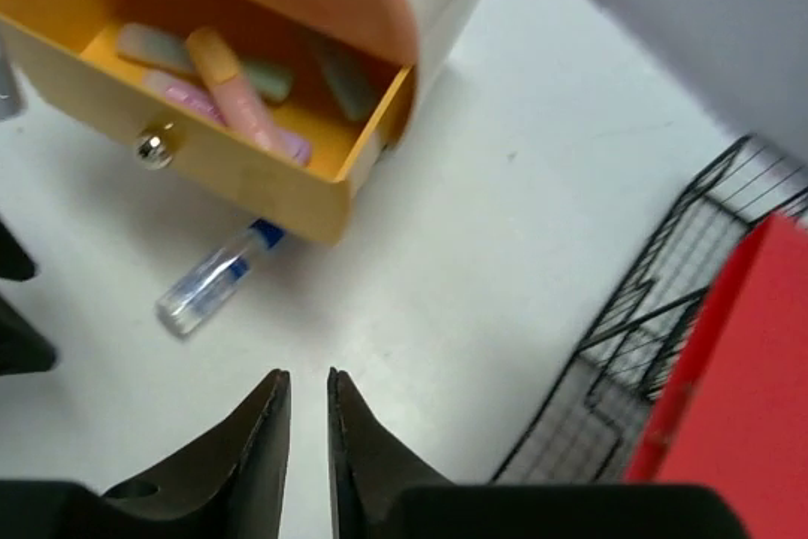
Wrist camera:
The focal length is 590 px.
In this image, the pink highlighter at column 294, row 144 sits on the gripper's left.
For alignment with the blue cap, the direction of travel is left.
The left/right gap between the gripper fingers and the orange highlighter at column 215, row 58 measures 6.6 centimetres to the left.
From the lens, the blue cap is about 43.9 centimetres away.
